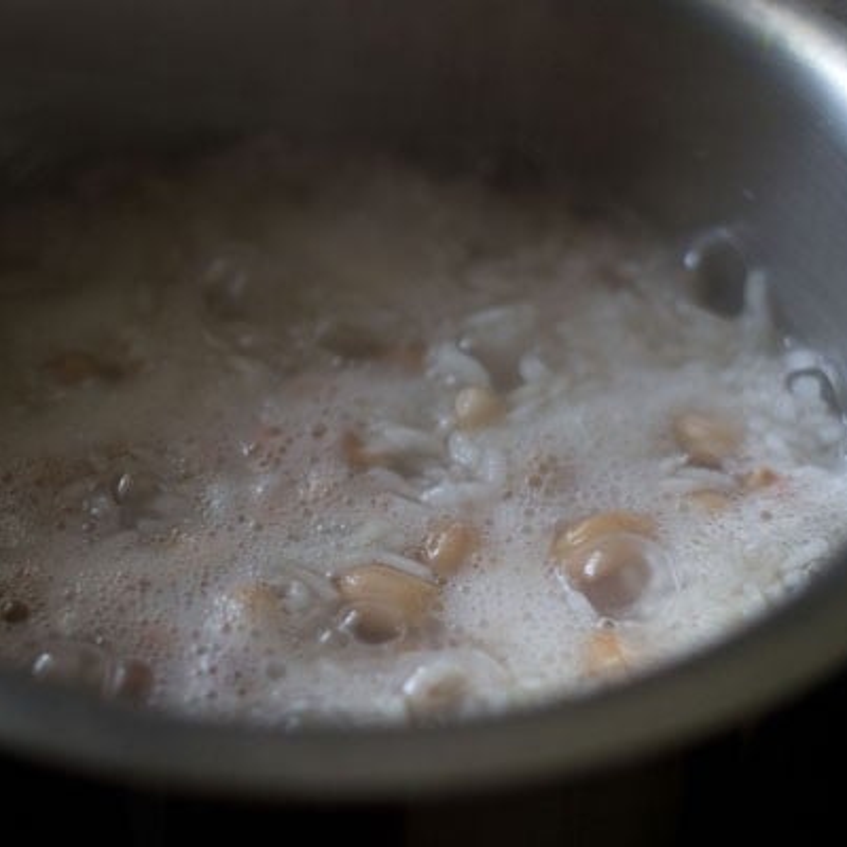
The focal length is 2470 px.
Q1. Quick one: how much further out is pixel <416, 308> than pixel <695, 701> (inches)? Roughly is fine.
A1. about 6 in

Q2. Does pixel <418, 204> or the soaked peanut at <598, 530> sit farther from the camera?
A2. pixel <418, 204>

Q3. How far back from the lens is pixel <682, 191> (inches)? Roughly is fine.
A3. about 18 in

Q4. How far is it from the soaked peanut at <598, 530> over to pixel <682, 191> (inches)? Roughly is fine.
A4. about 4 in

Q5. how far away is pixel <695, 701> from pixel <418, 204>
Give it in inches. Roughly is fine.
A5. about 7 in

